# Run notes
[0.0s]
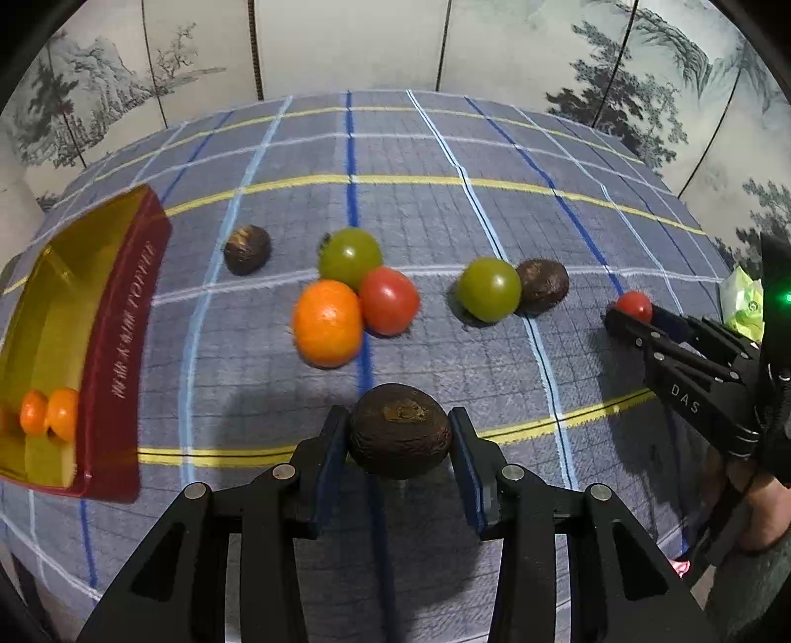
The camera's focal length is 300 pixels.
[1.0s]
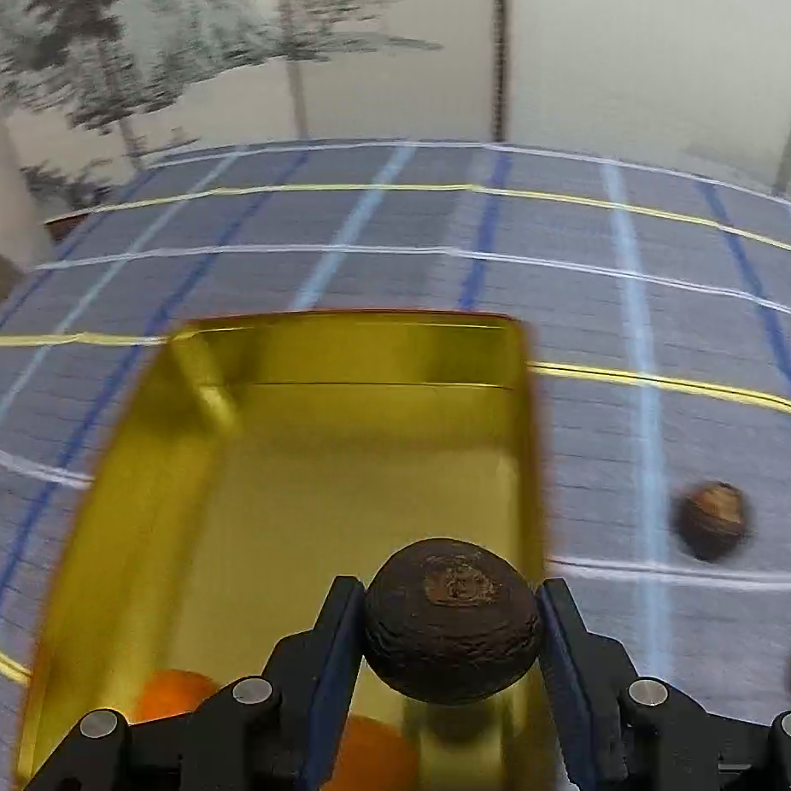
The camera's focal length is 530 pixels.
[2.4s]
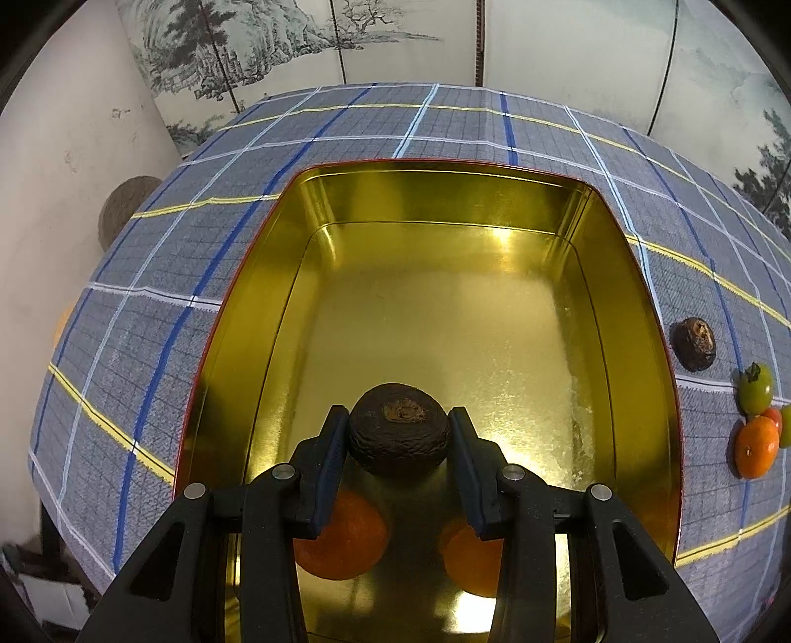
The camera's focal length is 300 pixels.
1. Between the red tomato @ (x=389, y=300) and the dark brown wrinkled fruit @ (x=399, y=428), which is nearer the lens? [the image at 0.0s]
Should be the dark brown wrinkled fruit.
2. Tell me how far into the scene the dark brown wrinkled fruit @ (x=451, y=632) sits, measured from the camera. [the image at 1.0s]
About 0.098 m.
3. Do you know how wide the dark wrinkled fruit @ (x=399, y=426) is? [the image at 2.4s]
The dark wrinkled fruit @ (x=399, y=426): about 0.036 m.
